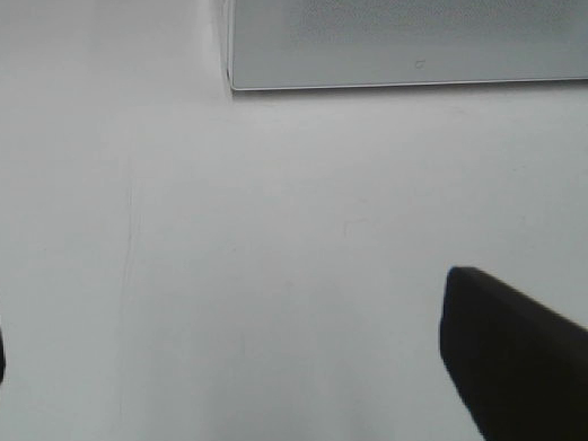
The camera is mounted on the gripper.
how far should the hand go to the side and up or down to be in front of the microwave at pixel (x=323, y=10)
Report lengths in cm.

right by 8.9 centimeters; up by 3.9 centimeters

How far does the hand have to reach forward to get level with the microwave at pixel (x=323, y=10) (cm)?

39.2 centimeters

